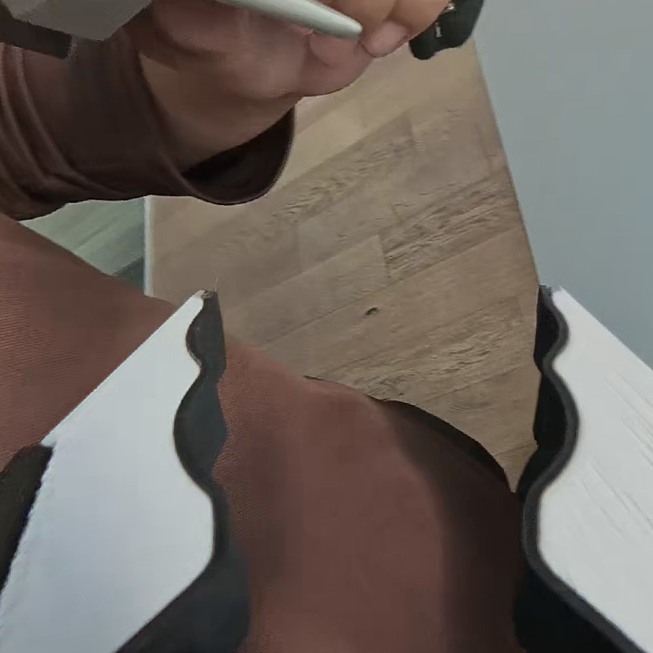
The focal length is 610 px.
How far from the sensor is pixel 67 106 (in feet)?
1.052

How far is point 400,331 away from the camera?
1497 mm

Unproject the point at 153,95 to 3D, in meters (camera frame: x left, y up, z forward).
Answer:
(0.072, 0.098, 0.275)

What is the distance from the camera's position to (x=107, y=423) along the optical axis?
96 mm

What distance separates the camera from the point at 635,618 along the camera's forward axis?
0.203 ft

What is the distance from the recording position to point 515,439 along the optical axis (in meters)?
1.227

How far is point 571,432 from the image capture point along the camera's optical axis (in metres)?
0.088

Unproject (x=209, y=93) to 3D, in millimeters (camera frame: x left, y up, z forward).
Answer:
(43, 88, 245)

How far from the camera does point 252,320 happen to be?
1.839m

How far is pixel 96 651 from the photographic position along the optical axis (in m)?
0.063

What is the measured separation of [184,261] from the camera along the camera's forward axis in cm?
214.2
